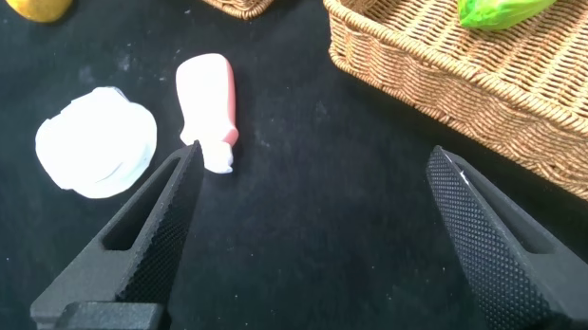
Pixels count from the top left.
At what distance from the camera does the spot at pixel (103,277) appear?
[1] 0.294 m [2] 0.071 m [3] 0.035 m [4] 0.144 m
2
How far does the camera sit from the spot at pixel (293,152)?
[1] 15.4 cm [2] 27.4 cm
2
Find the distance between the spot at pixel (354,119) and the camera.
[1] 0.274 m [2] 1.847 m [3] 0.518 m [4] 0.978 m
1
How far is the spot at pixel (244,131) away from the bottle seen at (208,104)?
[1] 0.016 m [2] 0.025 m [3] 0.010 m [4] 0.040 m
4
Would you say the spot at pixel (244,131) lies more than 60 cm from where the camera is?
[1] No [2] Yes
1
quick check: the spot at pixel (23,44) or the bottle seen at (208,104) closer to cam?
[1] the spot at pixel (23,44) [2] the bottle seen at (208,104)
2
